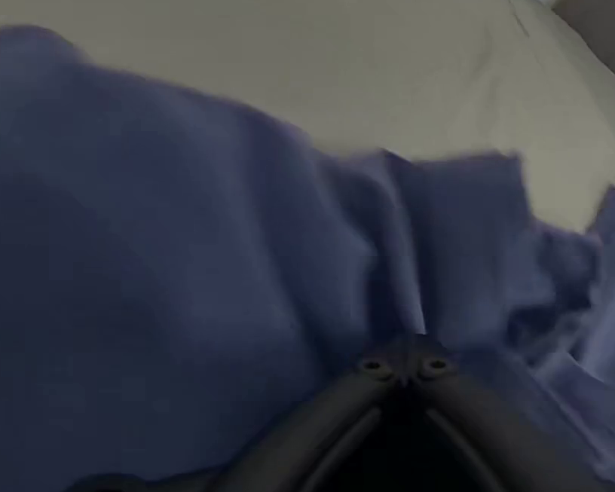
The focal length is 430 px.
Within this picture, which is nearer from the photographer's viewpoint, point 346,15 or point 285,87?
point 285,87

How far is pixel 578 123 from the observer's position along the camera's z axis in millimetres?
442

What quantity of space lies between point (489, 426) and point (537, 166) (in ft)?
0.98

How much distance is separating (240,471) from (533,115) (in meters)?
0.41

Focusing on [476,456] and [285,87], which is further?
[285,87]

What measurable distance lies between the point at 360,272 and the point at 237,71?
0.11m

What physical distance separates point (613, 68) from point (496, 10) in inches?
22.56

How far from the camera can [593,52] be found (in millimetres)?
853

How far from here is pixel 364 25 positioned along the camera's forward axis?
267 mm

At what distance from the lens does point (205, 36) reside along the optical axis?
0.18 meters

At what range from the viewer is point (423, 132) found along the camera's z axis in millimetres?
239

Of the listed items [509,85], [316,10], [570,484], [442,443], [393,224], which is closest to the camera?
[570,484]

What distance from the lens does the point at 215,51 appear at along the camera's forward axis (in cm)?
18.0

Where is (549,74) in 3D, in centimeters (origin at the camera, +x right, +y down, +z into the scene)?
(32.7, -23.1, 48.4)

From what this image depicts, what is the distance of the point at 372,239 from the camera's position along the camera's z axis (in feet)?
0.41

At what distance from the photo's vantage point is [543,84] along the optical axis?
17.33 inches

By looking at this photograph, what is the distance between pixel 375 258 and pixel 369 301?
13 millimetres

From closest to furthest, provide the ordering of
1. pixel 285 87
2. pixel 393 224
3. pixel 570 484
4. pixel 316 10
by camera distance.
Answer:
pixel 570 484 → pixel 393 224 → pixel 285 87 → pixel 316 10

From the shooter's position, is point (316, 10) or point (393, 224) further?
point (316, 10)

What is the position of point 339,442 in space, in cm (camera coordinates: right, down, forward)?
(0.4, 3.8, 7.8)

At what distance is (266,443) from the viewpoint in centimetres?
7.5

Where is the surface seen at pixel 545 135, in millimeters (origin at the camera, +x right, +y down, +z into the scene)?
(224, -100, 351)

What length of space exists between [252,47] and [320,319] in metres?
0.14
